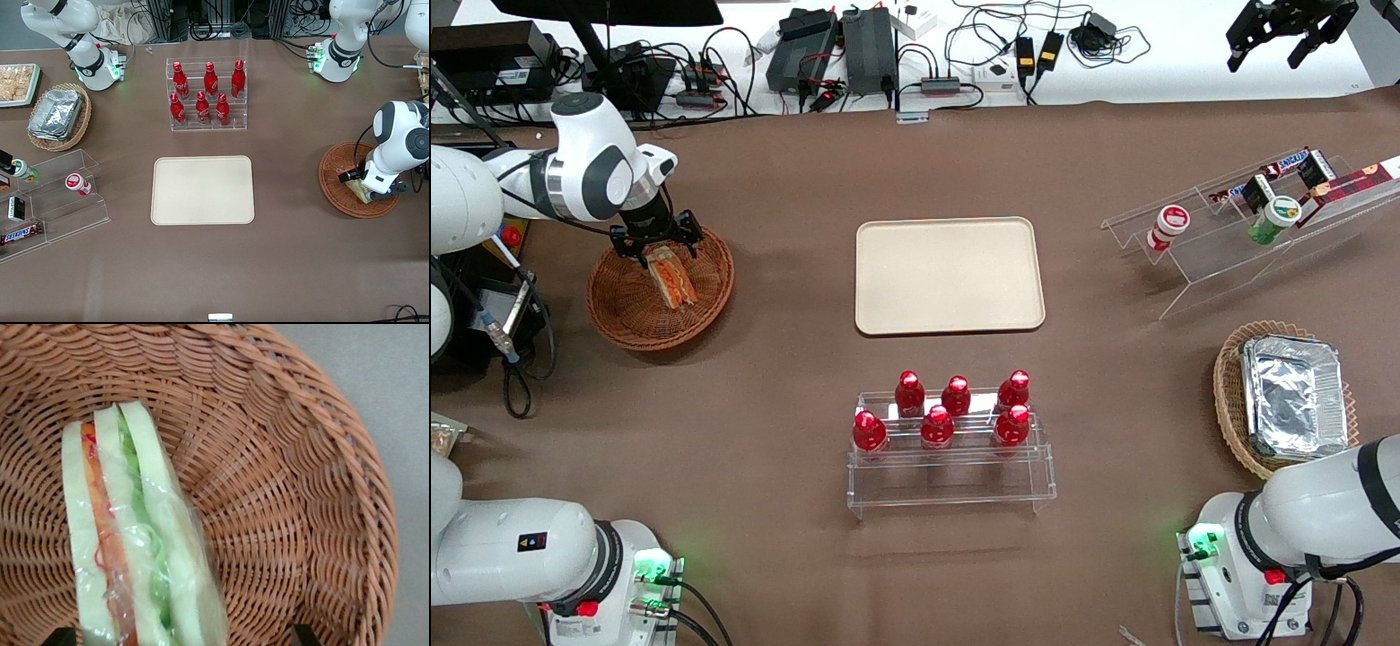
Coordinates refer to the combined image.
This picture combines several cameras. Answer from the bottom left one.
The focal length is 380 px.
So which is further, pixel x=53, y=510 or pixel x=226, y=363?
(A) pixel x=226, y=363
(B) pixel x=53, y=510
(B)
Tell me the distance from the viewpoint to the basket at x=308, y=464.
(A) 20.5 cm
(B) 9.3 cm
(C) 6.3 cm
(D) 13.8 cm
(A)
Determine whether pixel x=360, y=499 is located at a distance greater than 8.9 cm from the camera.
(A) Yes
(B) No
(A)
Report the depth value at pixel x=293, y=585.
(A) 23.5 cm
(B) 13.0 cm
(A)
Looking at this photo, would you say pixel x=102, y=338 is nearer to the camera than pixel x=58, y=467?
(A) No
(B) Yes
(B)
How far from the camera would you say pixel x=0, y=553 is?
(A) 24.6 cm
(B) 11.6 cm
(A)
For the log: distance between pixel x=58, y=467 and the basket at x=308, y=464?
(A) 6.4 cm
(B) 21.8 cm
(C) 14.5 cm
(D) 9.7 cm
(C)
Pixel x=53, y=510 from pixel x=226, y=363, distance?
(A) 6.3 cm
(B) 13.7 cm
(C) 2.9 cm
(B)
